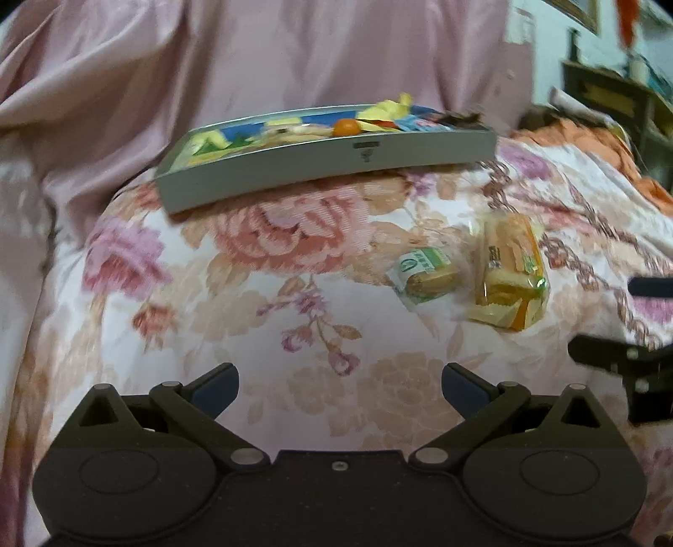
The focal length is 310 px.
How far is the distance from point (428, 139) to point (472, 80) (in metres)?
0.52

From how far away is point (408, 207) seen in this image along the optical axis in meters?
0.32

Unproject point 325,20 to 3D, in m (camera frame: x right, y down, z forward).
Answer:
(-0.025, -0.463, 0.392)

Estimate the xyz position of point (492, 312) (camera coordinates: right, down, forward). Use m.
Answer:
(0.116, 0.017, 0.219)

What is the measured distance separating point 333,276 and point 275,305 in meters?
0.06

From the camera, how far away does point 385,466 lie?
0.06m

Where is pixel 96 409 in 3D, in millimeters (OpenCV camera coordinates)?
(-71, 35, 67)

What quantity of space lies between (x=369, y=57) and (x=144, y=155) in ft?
1.42

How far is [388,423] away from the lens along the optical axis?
17.6 cm

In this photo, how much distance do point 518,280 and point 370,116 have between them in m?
0.39

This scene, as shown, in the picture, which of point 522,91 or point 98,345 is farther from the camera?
point 522,91

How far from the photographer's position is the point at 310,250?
285mm

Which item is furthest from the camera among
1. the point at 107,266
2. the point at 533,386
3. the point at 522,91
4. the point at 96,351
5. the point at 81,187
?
the point at 522,91

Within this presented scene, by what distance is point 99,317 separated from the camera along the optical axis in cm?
22.2

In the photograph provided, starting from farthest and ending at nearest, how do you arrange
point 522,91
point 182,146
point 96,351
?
1. point 522,91
2. point 182,146
3. point 96,351

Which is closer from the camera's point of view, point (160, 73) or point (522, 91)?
point (160, 73)

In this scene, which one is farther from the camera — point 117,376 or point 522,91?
point 522,91

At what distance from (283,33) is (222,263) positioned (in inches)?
17.34

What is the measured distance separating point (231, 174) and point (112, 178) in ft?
0.73

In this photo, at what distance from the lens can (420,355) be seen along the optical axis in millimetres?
211

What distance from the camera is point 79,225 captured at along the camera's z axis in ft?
0.94

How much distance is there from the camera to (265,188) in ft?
0.83

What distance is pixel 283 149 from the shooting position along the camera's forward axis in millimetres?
232
